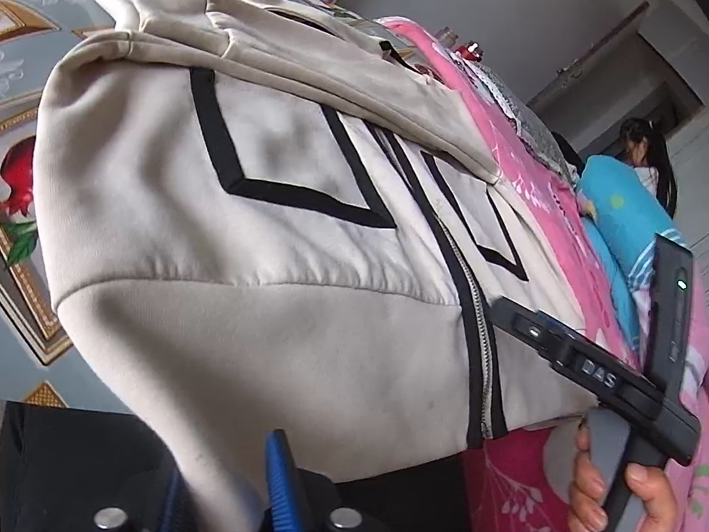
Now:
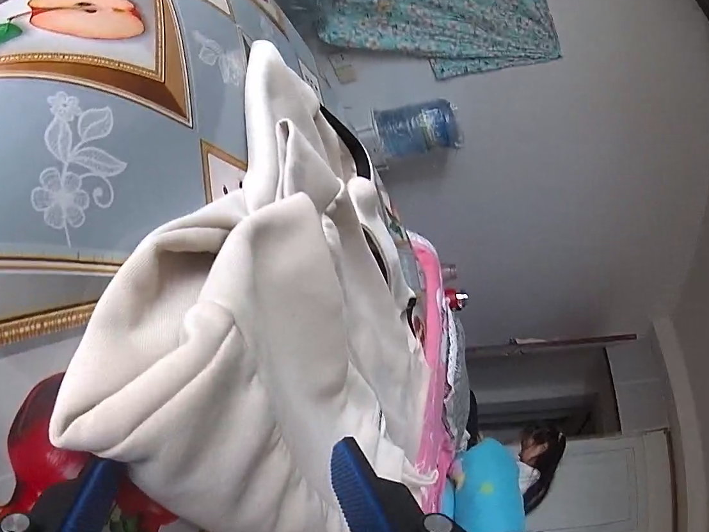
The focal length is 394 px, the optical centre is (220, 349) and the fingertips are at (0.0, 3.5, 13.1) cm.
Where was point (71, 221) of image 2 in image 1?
[1, 90]
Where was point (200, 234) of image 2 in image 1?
[85, 49]
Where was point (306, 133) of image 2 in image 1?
out of view
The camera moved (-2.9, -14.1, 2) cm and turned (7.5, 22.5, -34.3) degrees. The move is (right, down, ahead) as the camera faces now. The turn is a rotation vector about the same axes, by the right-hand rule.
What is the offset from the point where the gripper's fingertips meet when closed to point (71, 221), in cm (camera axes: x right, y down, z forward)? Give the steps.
Same point in image 1: (1, 90)
Lens distortion: too large to triangulate
Depth ≈ 11.7 cm
Right of the camera ≈ -4.9 cm
Down from the camera ≈ -4.2 cm
Offset = (right, down, depth) - fingertips = (-4.9, -4.2, 11.7) - (0.0, 3.5, 13.1) = (-4.9, -7.7, -1.4) cm
Between the fingers? no
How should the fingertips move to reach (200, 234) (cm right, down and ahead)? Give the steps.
Same point in image 1: (85, 49)
Lens distortion: too large to triangulate
Depth ≈ 14.8 cm
Right of the camera ≈ -0.8 cm
Down from the camera ≈ -4.5 cm
Offset = (right, down, depth) - fingertips = (-0.8, -4.5, 14.8) - (0.0, 3.5, 13.1) = (-0.8, -8.0, 1.7) cm
Between the fingers? no
